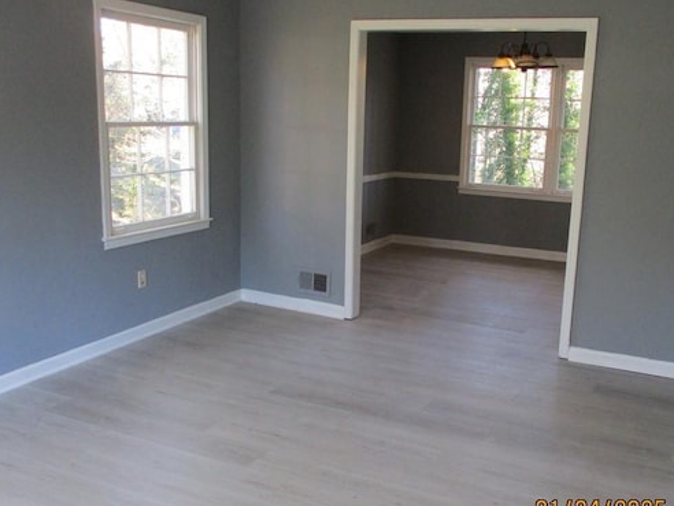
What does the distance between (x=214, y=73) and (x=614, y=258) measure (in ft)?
9.88

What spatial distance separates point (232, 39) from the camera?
5.41 meters

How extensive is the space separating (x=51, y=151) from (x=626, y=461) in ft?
11.0

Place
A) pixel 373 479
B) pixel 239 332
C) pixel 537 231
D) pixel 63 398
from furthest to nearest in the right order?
pixel 537 231 → pixel 239 332 → pixel 63 398 → pixel 373 479

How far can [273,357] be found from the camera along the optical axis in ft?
15.0

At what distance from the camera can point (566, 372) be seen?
444 cm

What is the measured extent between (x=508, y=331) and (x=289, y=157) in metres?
2.06

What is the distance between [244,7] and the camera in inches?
213

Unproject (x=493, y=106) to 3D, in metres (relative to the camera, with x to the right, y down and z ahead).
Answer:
(1.71, -1.60, 7.98)

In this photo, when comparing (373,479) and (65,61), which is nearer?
(373,479)

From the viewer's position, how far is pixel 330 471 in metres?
3.18

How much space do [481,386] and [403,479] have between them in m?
1.24

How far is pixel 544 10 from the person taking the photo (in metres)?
4.44

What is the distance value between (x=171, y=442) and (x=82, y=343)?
1312 millimetres

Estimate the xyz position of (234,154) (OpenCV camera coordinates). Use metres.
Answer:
(-0.77, -0.75, 5.61)

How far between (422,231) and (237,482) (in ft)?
19.0

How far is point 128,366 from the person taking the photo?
4.37 m

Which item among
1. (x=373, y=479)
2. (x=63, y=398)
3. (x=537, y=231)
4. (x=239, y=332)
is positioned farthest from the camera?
(x=537, y=231)

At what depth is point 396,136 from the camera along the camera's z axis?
27.6 ft

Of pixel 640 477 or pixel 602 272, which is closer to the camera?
pixel 640 477

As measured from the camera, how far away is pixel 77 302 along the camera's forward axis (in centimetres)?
437

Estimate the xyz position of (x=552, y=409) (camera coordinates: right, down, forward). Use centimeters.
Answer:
(116, 84, 388)

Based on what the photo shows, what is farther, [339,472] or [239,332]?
[239,332]
